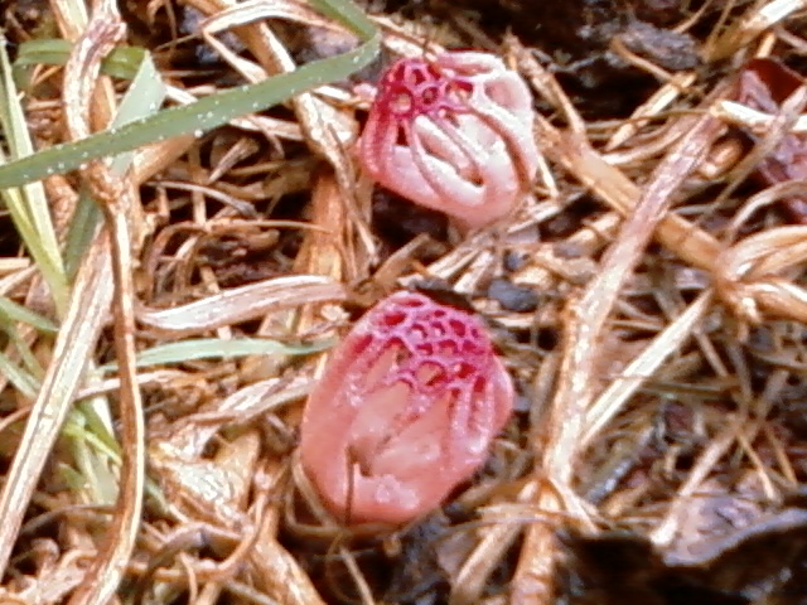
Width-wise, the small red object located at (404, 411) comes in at 20 millimetres.
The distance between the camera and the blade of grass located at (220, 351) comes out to 228 millimetres.
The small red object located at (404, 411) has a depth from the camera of 216 millimetres.
